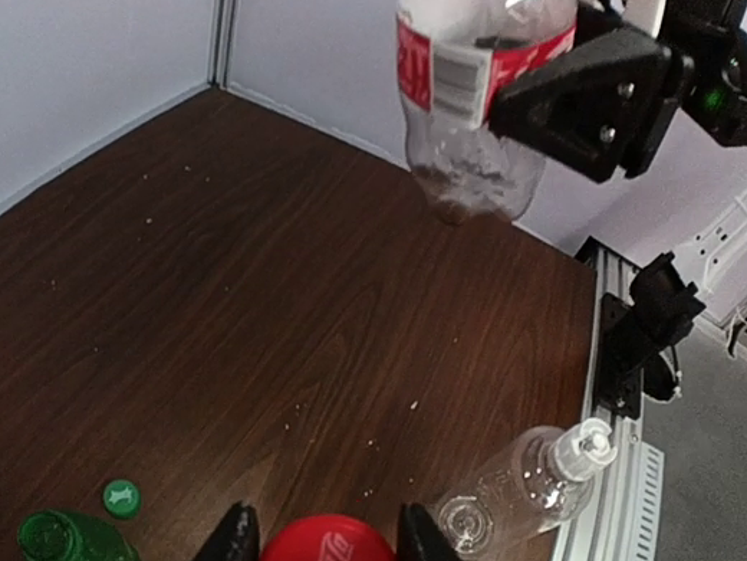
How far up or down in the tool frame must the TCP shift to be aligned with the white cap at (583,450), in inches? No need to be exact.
Shift 4 inches down.
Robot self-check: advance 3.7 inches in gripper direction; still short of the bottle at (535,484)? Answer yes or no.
Yes.
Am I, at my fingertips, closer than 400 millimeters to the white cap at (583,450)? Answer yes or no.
Yes.
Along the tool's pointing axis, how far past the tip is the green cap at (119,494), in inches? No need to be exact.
Looks like 6 inches.
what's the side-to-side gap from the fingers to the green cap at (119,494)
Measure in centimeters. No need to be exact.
Should be 16 centimeters to the left.
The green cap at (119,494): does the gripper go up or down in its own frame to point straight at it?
Go down.
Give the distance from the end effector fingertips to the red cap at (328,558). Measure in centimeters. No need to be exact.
Around 1 centimeter to the red cap at (328,558).
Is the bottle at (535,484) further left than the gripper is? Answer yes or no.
No.
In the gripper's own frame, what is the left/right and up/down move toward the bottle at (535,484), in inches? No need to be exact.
It's 5 inches to the right and 5 inches down in the gripper's frame.
